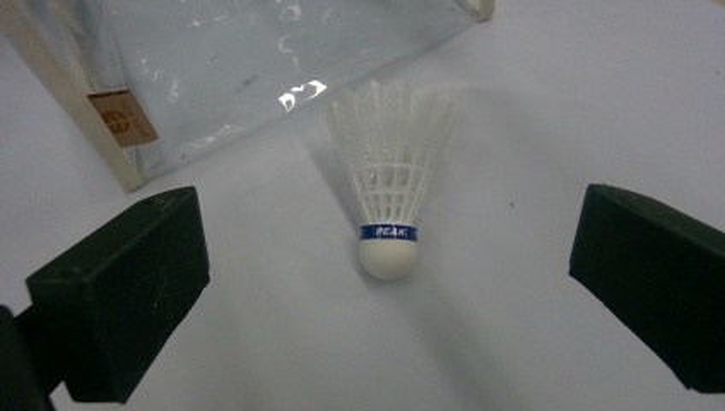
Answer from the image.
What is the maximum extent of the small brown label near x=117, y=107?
0.028m
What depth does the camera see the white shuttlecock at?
0.155m
